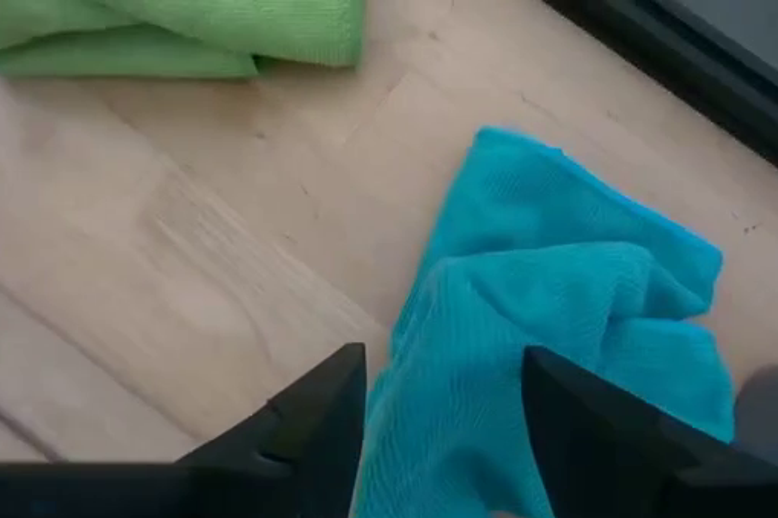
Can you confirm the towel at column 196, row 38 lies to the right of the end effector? no
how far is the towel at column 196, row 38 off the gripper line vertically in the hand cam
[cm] Approximately 7.6 cm up.
